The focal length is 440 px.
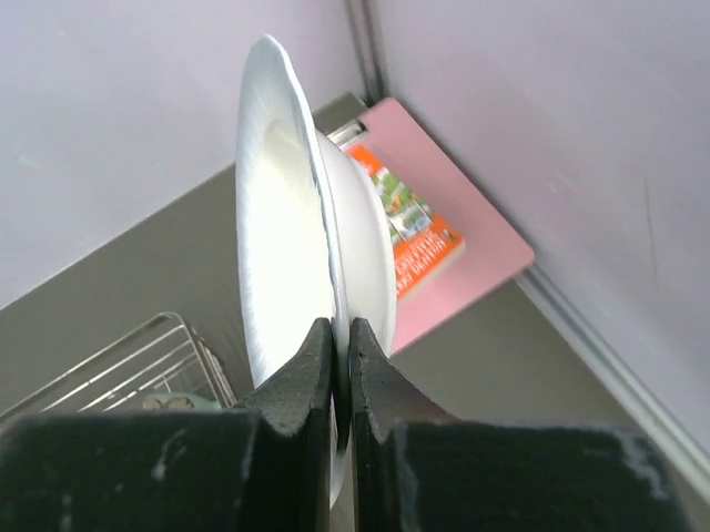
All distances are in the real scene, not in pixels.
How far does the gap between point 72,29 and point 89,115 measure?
95 mm

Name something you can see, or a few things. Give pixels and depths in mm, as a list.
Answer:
- pale grey-white plate (283,222): 245 mm

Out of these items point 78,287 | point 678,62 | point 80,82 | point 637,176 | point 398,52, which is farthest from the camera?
point 78,287

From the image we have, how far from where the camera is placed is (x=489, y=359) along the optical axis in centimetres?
47.0

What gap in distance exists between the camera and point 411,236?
1.672ft

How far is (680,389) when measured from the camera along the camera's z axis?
0.402 meters

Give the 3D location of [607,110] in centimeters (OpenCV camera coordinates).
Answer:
(17.3, -10.9, 29.5)

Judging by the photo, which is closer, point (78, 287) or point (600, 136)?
point (600, 136)

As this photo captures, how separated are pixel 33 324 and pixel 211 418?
721 millimetres

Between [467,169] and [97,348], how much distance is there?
21.17 inches

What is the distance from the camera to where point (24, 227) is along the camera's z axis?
21.48 inches

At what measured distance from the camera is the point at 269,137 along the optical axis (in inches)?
8.83

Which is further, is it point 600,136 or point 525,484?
point 600,136

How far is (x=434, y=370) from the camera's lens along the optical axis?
1.565 feet

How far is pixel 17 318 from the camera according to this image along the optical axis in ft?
2.011

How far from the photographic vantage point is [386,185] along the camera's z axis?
543mm

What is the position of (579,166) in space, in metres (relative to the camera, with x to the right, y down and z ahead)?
(0.186, -0.085, 0.356)

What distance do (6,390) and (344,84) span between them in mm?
630
